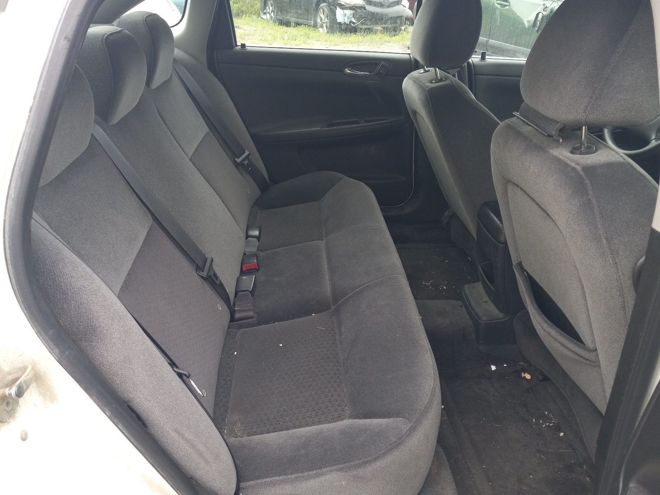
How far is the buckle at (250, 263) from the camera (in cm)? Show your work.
Edges: (249, 253), (249, 272)
Physical size ≈ 5.4 cm
Apparent size = 272 − 253 = 19 px
Focal length ≈ 520 px
Depth = focal length × physical size / apparent size = 520 × 5.4 / 19 = 147.8 cm
